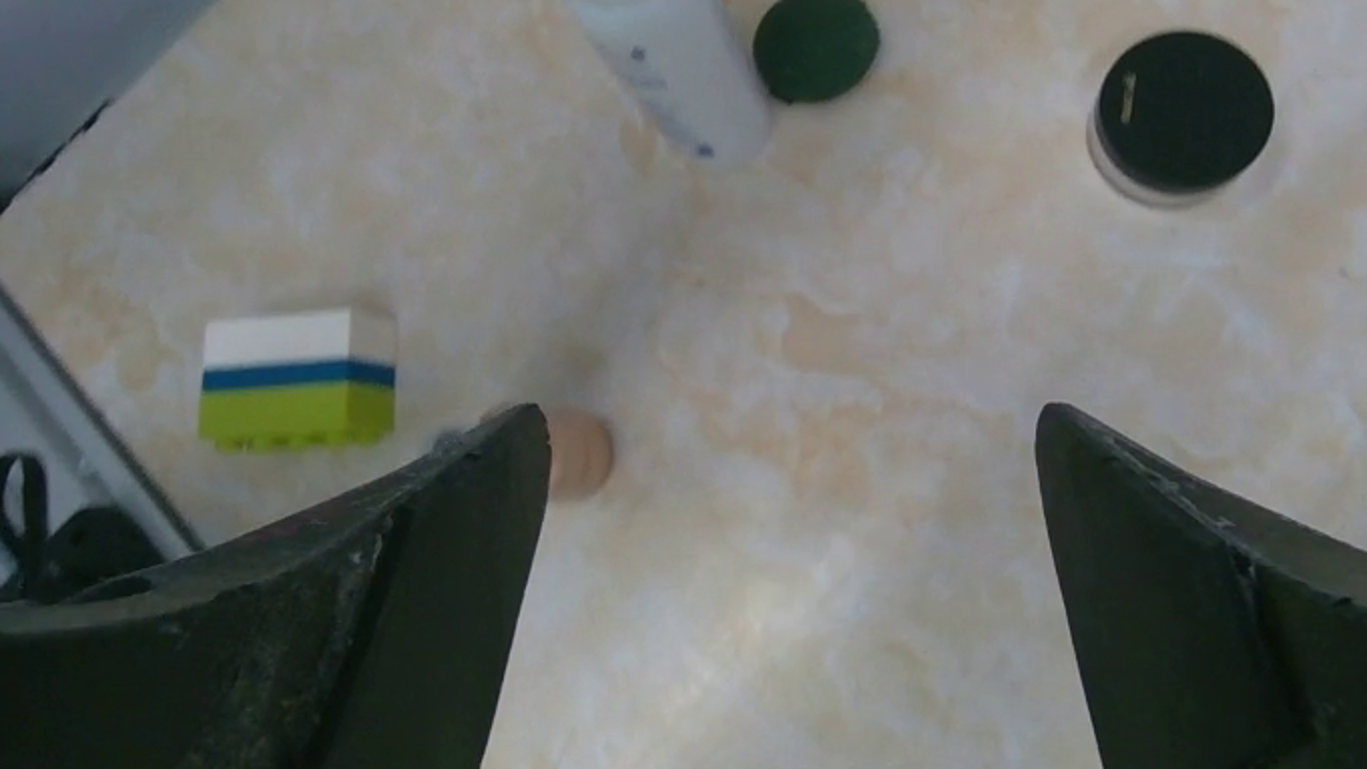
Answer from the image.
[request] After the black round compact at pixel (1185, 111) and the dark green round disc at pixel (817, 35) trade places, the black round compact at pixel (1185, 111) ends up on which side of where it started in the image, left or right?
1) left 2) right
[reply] 1
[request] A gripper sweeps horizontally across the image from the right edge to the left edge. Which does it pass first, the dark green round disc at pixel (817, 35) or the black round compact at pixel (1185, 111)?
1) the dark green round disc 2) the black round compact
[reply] 2
